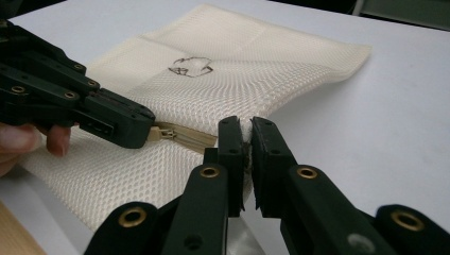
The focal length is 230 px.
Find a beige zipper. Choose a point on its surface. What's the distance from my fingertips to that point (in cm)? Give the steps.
Where the fingertips would meet: pixel (242, 140), depth ≈ 11.2 cm
Beige zipper: pixel (186, 137), depth ≈ 14.4 cm
Forward = object depth − fingertip depth = 14.4 − 11.2 = 3.2 cm
Right of the fingertips ≈ -3.3 cm
Down from the fingertips ≈ 0.0 cm
Straight-line distance = √(forward² + right² + down²) = √(3.2² + (-3.3)² + 0.0²) = 4.6 cm
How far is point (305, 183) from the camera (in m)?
0.065
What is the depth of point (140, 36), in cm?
35.4
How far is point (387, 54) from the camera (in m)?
0.304
